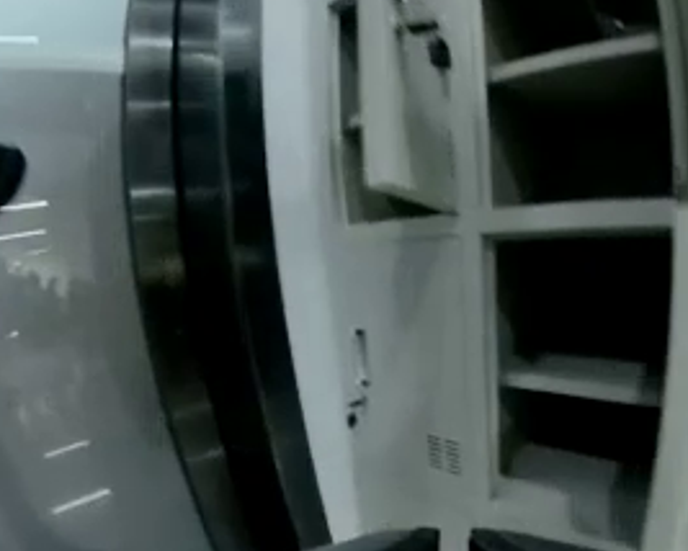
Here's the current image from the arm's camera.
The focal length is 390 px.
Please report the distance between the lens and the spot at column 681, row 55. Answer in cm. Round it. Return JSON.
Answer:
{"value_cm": 29}
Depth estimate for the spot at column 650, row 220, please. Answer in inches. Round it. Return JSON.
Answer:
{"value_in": 13}
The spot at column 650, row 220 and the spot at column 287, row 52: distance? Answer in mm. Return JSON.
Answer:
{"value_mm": 653}
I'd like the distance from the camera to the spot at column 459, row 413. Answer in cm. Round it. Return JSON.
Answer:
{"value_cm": 56}
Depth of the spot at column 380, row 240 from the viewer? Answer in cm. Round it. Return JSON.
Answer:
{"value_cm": 64}
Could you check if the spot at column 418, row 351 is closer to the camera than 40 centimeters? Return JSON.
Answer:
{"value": false}
